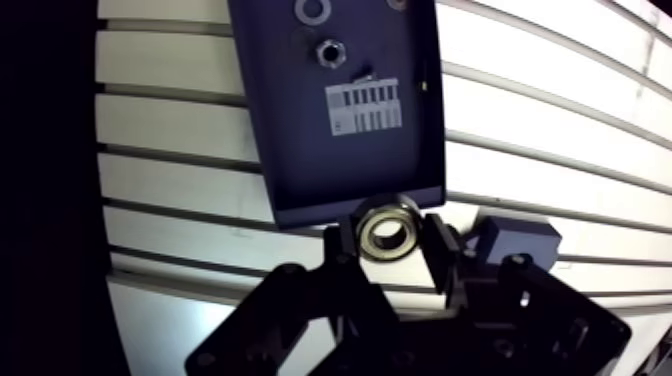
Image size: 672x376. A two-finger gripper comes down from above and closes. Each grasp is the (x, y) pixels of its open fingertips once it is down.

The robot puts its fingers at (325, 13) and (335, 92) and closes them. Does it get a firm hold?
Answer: Yes

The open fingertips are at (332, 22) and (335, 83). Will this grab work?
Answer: Yes

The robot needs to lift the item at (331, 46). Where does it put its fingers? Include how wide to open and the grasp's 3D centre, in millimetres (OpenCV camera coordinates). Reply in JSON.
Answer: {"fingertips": [[302, 54], [359, 52]], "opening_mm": 38, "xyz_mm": [6, -91, 242]}

